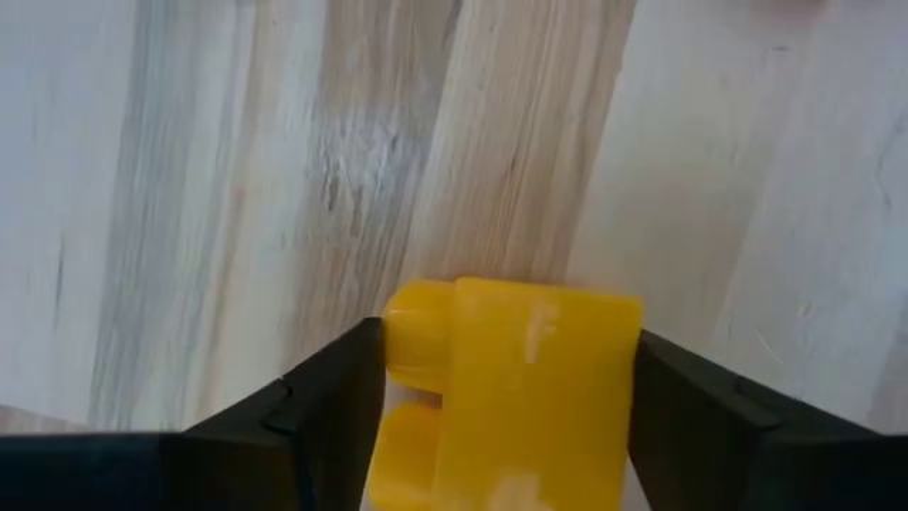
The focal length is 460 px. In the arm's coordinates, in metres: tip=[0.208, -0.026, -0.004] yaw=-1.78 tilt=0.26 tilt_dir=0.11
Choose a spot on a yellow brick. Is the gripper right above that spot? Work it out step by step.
Yellow brick: pixel (532, 383)
Going straight down, the gripper lands at: (499, 339)
Offset right in the picture: about 0.007 m
Offset up in the picture: about -0.004 m
Picture right, in the arm's axes = (cos(yaw), sin(yaw)) = (cos(-1.78), sin(-1.78)) = (-0.208, -0.978)
Picture up, in the arm's axes = (-sin(yaw), cos(yaw)) = (0.978, -0.208)
Move = offset right * picture right + offset up * picture up = 0.007 * (-0.208, -0.978) + (-0.004) * (0.978, -0.208) = (-0.005, -0.006) m
Goal = tip + move = (0.208, -0.026) + (-0.005, -0.006) = (0.203, -0.032) m
Distance to move = sqrt((-0.005)^2 + (-0.006)^2) = 0.008 m
Lined up (within 0.02 m)? 0.008 < 0.02, so yes
